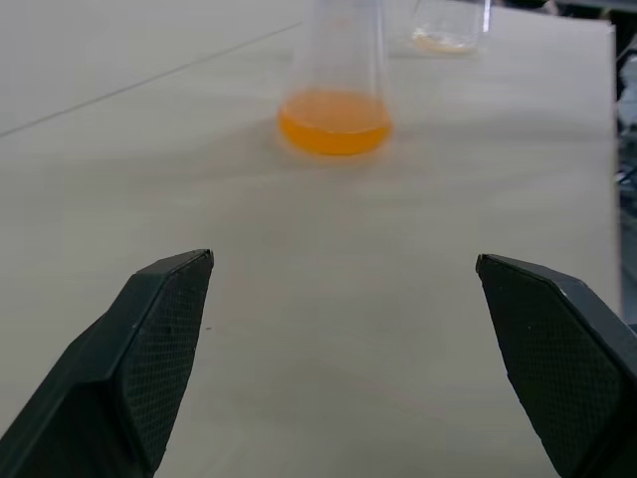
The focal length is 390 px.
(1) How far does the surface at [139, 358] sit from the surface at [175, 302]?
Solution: 0.016 m
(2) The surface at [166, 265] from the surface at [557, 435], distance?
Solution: 0.081 m
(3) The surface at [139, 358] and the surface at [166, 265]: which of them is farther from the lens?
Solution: The surface at [166, 265]
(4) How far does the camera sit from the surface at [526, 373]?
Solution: 0.079 m
